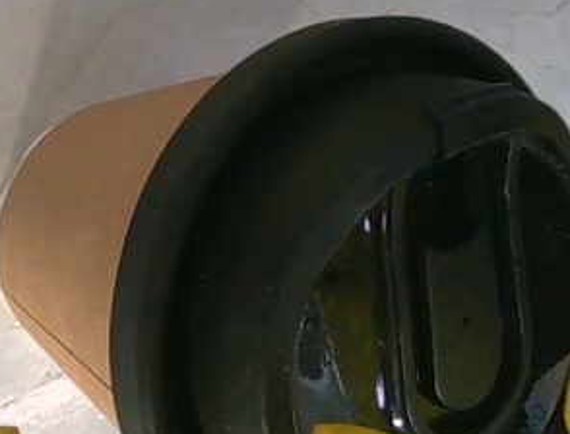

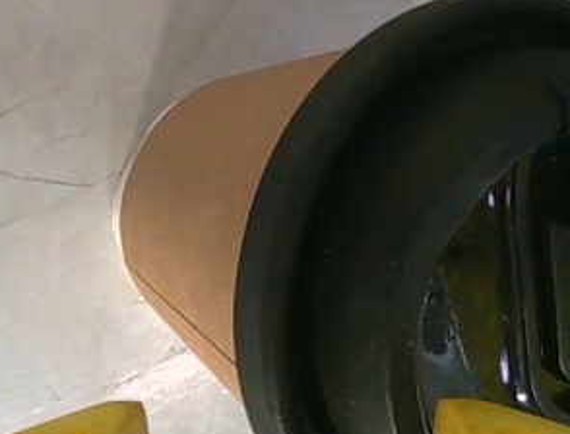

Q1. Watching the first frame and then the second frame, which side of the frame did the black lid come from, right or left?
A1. left

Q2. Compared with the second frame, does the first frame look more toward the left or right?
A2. right

